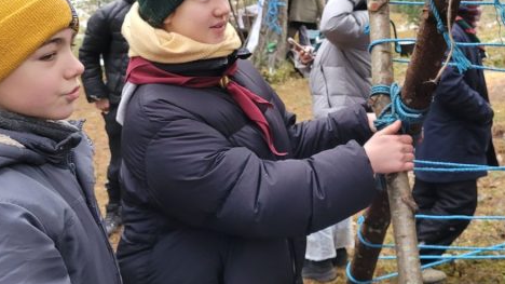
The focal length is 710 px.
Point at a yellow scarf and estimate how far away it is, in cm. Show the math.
Pixel: (172, 42)
Edge pixels: (122, 34), (239, 48)
Apparent span = sqrt((239 - 122)^2 + (48 - 34)^2) = 118 px
Actual span ≈ 28.8 cm
Distance = focal length * actual span / apparent span = 710 * 28.8 / 118 = 173.3 cm
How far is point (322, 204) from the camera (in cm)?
162.7
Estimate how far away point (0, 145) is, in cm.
130.6
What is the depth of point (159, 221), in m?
1.73
